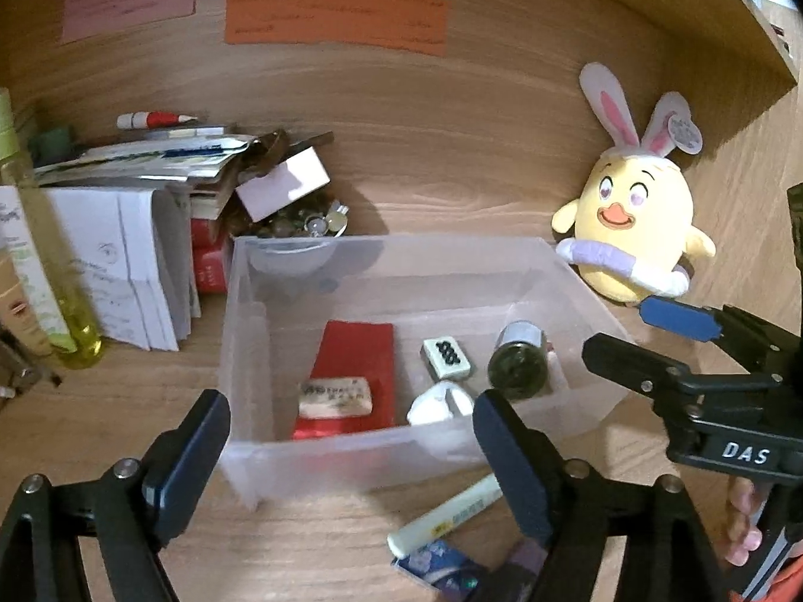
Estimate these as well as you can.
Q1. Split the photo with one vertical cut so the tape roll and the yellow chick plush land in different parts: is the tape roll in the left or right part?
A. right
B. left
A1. B. left

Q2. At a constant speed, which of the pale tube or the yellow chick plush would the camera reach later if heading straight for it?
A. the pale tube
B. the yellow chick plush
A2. B. the yellow chick plush

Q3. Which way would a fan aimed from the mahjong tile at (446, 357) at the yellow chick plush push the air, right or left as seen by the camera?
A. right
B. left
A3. A. right

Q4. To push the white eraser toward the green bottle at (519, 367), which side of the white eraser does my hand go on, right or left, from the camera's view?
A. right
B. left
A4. B. left

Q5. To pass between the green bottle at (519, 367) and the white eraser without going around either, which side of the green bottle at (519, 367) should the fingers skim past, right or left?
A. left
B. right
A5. A. left

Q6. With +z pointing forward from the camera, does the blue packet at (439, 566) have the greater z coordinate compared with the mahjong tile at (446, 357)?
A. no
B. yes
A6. A. no

